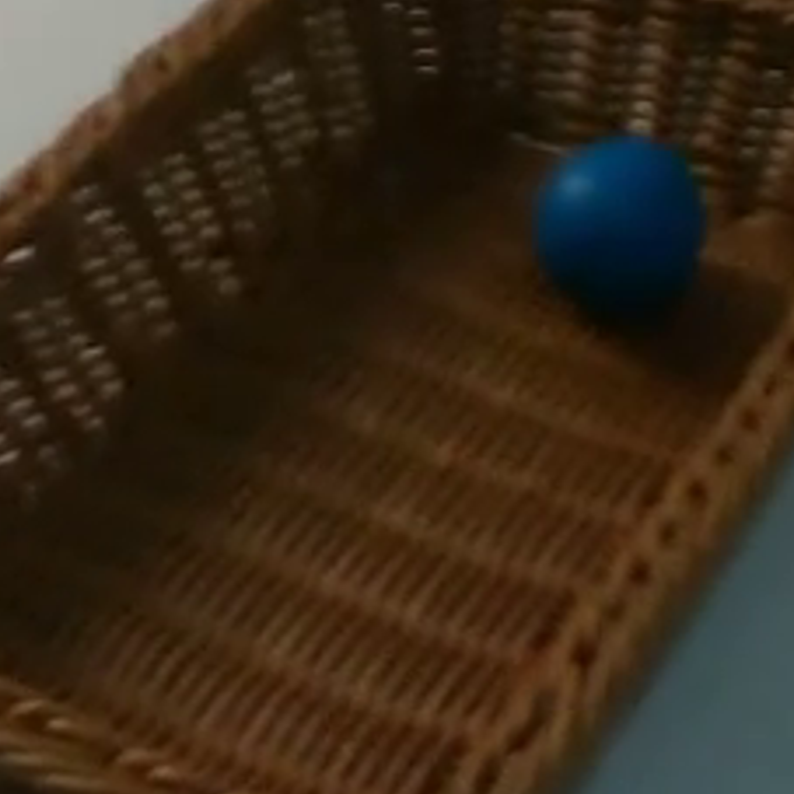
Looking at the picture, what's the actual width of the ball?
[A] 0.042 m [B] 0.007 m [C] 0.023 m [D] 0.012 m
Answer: [A]
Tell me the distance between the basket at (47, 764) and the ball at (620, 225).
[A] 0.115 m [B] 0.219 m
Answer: [B]
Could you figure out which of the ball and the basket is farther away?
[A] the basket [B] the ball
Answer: [B]
